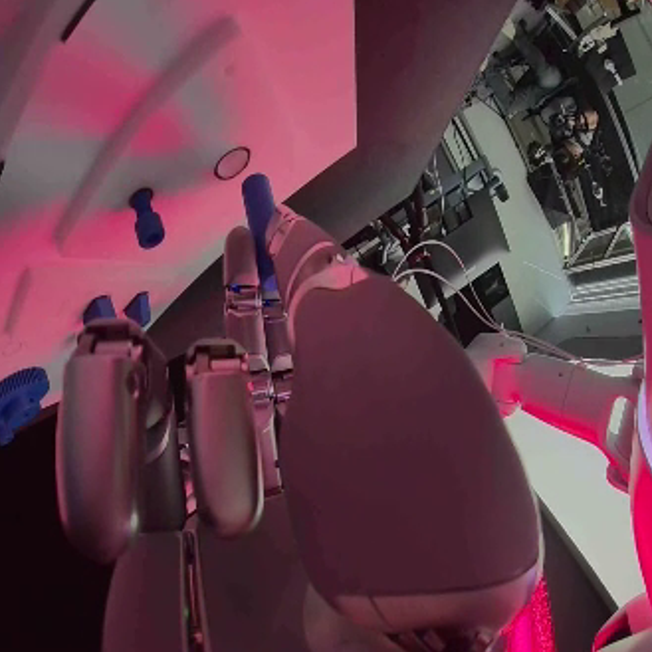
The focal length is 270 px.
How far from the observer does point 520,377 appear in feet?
1.223

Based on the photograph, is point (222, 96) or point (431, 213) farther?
point (431, 213)

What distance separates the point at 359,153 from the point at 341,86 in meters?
0.114

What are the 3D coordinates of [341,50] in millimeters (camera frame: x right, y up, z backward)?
(8, 112, -108)

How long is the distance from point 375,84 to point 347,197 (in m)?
0.196

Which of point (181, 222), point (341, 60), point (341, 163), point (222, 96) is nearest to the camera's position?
point (222, 96)

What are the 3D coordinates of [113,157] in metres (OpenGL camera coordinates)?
(-0.082, 0.052, -0.076)

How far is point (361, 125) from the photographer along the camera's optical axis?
195 millimetres

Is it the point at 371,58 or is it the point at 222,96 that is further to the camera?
the point at 371,58

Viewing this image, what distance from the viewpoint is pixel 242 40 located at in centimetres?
7.6

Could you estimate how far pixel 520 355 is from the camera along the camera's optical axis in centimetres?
38.0

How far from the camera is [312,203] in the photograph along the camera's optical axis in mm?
284

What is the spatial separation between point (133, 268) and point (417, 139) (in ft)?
1.053

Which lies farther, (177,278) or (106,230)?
(177,278)

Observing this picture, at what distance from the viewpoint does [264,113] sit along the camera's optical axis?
118 millimetres

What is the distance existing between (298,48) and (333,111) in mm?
65

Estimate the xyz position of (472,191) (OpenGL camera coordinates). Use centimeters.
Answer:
(80.6, 59.9, -127.0)

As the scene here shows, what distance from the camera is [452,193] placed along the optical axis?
1279mm

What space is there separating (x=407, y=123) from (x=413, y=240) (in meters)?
0.519

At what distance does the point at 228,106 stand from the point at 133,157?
0.044 meters

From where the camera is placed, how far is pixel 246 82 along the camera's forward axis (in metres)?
0.093

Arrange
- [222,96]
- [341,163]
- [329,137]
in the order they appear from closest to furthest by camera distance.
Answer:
[222,96], [329,137], [341,163]

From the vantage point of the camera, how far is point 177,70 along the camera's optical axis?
68 mm
